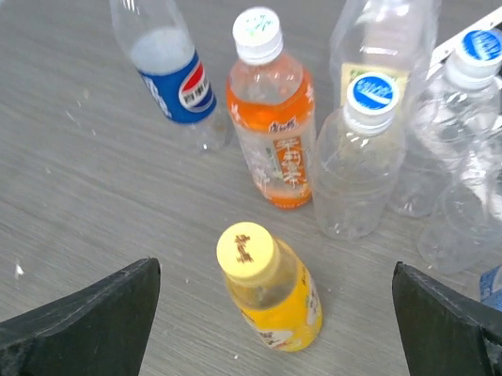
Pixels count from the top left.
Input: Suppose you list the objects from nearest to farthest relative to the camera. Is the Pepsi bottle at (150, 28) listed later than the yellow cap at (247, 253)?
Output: yes
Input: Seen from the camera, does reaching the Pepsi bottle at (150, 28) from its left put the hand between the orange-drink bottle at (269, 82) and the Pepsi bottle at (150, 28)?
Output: no
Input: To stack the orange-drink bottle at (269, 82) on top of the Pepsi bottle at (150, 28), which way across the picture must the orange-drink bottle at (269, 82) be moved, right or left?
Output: left
